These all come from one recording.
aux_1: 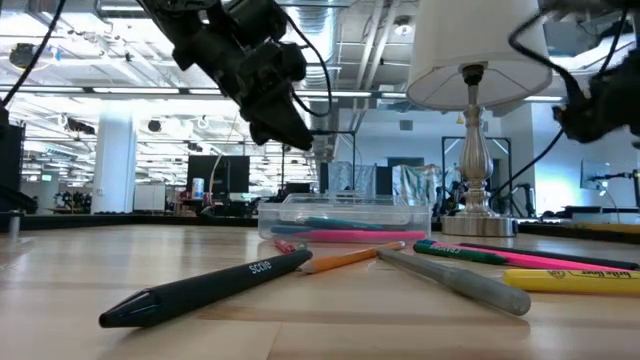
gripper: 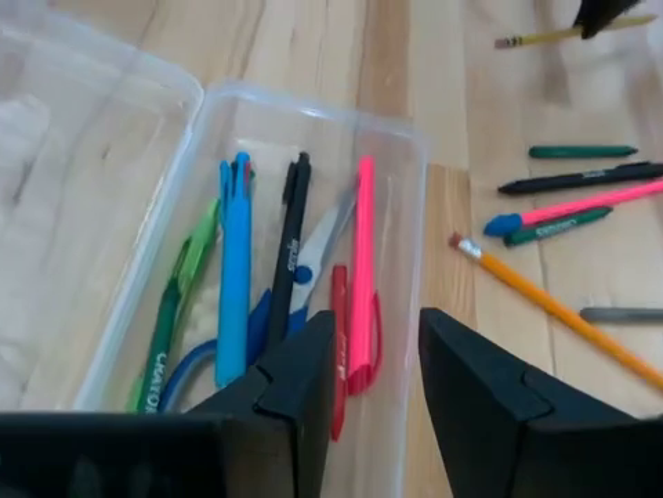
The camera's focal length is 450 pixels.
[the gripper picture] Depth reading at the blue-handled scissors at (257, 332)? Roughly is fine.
Estimated at 21 centimetres.
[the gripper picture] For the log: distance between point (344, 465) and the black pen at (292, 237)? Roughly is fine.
~11 centimetres
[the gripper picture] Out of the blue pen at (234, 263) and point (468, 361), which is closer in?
Closer: point (468, 361)
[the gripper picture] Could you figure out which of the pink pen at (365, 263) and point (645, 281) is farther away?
Point (645, 281) lies farther out.
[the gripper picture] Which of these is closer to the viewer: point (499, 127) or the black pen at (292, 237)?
The black pen at (292, 237) is closer.
